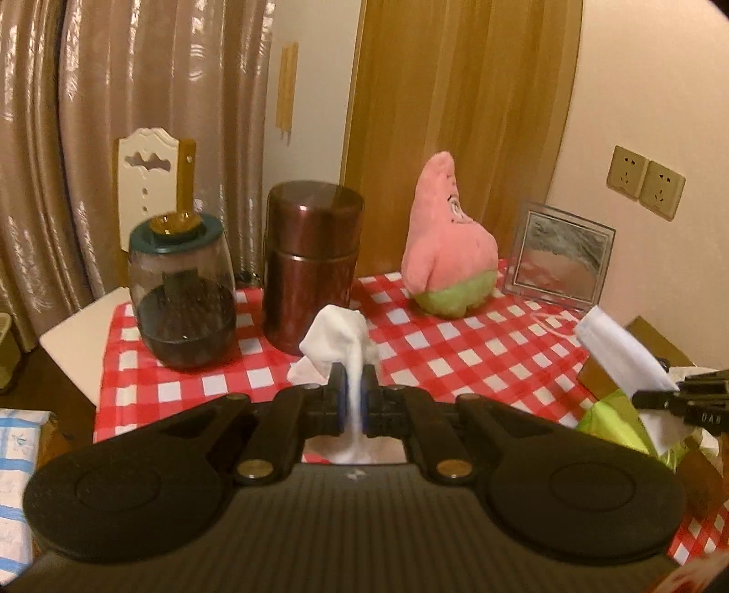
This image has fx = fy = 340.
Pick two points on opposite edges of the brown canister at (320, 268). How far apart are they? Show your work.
Physical span ≈ 10.3 cm
Edges: (265, 265), (354, 271)
Apparent span = sqrt((354 - 265)^2 + (271 - 265)^2) = 89 px
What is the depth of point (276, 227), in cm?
34.9
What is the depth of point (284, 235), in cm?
34.8
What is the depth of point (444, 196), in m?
0.500
